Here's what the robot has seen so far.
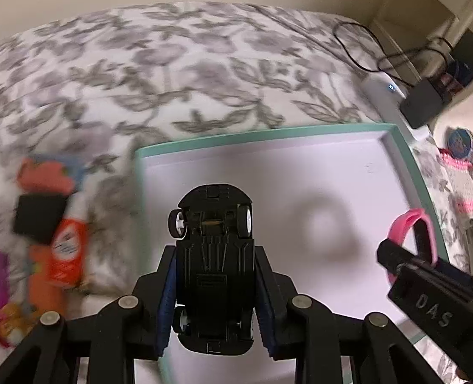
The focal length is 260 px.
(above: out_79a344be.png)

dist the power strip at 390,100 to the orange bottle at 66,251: 40 cm
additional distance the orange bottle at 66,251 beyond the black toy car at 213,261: 6 cm
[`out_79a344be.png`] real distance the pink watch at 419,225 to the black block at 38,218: 31 cm
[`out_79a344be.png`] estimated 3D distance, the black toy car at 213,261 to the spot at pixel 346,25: 52 cm
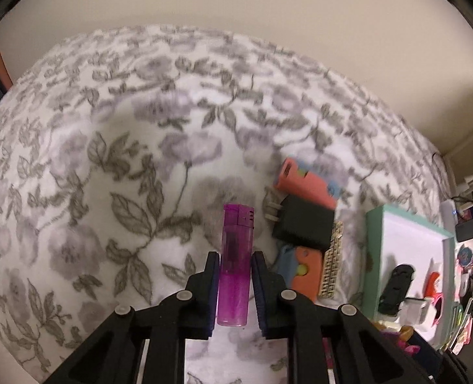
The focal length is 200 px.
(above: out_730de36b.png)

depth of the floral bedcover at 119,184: 18 cm
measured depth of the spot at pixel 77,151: 18 cm
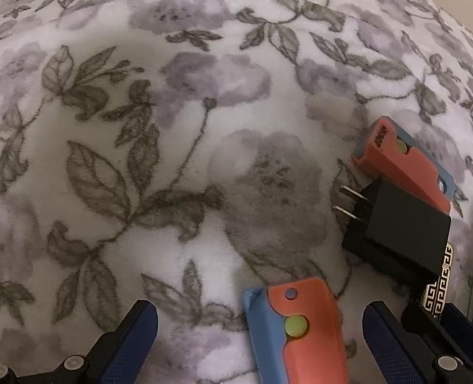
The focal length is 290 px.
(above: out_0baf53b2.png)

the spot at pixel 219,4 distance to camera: 19 cm
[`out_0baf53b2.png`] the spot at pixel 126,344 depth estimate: 8 cm
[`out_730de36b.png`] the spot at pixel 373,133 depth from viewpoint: 28 cm
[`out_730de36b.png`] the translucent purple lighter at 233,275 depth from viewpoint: 12 cm
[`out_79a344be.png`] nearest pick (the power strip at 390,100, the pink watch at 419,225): The pink watch
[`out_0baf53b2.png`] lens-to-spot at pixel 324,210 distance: 15 cm
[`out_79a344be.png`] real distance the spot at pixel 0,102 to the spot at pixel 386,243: 46 cm
